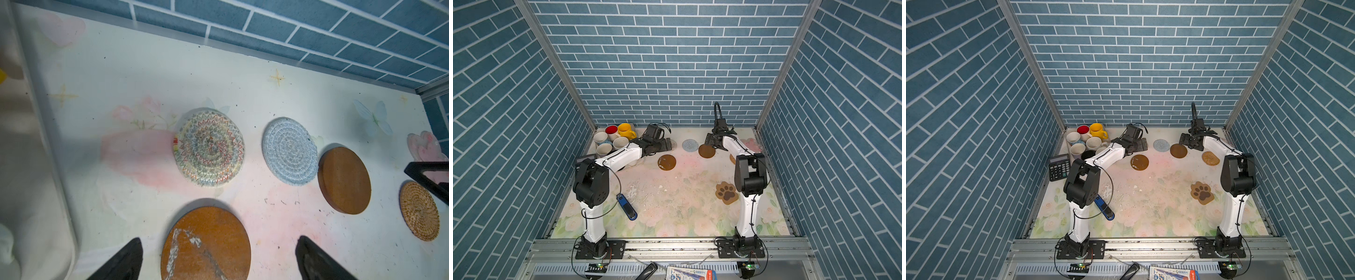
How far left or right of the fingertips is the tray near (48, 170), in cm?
17.9 cm left

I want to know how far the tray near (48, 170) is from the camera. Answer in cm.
16.7 cm

